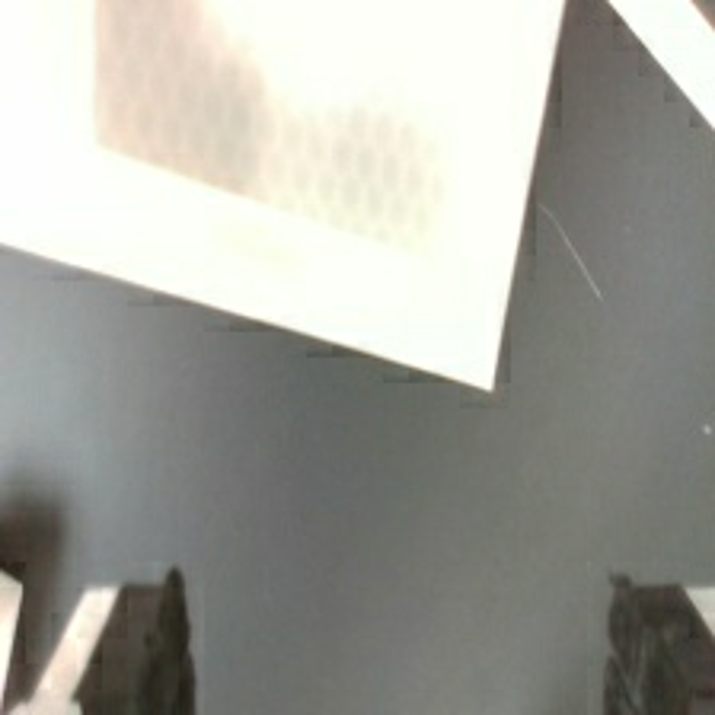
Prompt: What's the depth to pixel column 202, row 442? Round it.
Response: Roughly 0.15 m.

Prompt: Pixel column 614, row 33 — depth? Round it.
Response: 0.14 m or so.

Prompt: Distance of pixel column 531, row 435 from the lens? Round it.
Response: Maybe 0.16 m.

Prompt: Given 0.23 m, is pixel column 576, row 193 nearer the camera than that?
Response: yes

